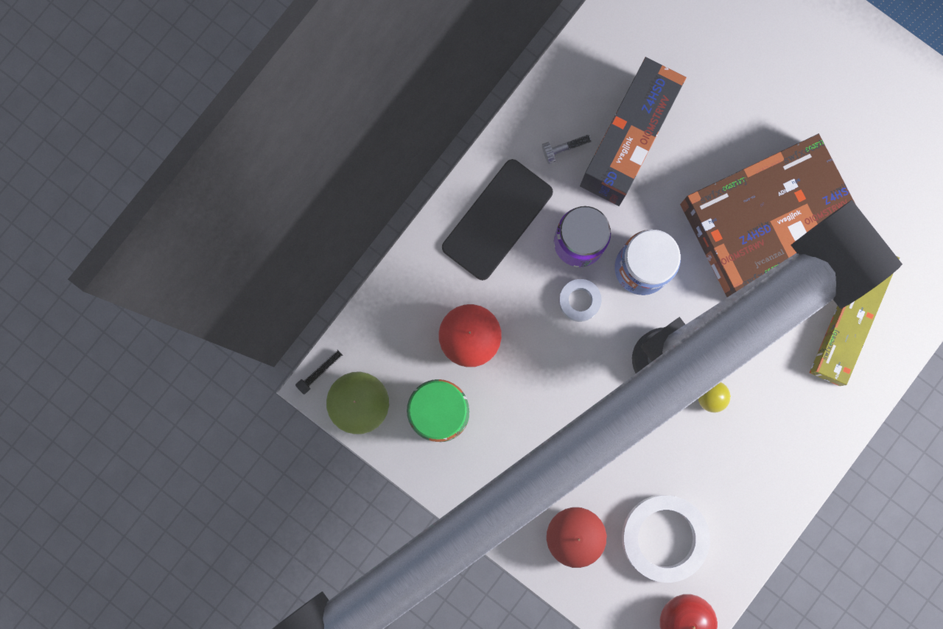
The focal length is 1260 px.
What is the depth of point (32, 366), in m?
2.46
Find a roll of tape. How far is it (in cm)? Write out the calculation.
Position in the image: (697, 545)
Edges: (634, 507), (697, 569)
Size in pixels = sqrt((697 - 634)^2 + (569 - 507)^2) = 88 px
True size ≈ 11.4 cm
Distance from the camera = focal length * true size / size in pixels = 1260 * 11.4 / 88 = 163.2 cm
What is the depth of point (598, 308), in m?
1.69
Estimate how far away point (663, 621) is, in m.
1.62
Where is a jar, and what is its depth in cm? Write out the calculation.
Position in the image: (582, 236)
Edges: (564, 262), (598, 211)
Size in pixels = sqrt((598 - 564)^2 + (262 - 211)^2) = 61 px
True size ≈ 8.5 cm
Distance from the camera = focal length * true size / size in pixels = 1260 * 8.5 / 61 = 175.6 cm
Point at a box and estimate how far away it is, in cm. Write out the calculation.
Position in the image: (765, 211)
Edges: (702, 248), (842, 179)
Size in pixels = sqrt((842 - 702)^2 + (248 - 179)^2) = 156 px
True size ≈ 20.4 cm
Distance from the camera = focal length * true size / size in pixels = 1260 * 20.4 / 156 = 164.8 cm
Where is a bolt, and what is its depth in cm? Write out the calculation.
Position in the image: (312, 378)
Edges: (299, 389), (338, 350)
Size in pixels = sqrt((338 - 299)^2 + (389 - 350)^2) = 55 px
True size ≈ 7.3 cm
Distance from the camera = focal length * true size / size in pixels = 1260 * 7.3 / 55 = 167.2 cm
